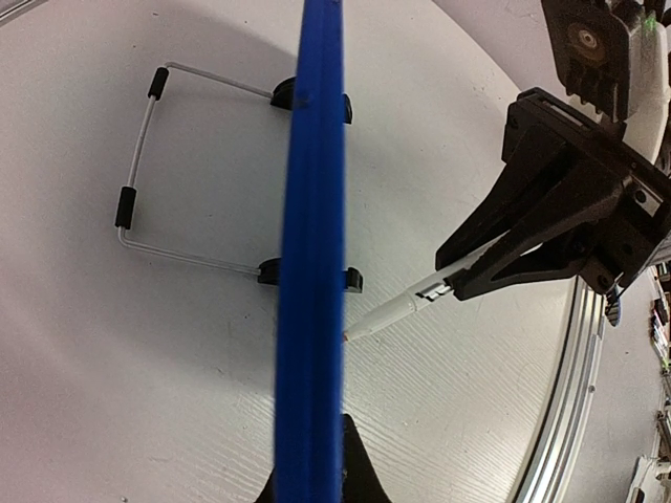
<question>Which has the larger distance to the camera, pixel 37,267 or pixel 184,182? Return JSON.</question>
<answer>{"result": "pixel 184,182"}</answer>
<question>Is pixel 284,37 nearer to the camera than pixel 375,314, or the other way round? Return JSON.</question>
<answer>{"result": "pixel 375,314"}</answer>
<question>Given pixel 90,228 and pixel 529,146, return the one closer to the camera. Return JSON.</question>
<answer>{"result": "pixel 529,146"}</answer>
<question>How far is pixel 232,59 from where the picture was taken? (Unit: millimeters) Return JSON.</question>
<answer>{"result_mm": 290}</answer>
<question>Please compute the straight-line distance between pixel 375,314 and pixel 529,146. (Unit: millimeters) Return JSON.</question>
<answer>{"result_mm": 101}</answer>
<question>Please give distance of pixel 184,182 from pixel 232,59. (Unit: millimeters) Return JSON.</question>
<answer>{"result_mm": 137}</answer>
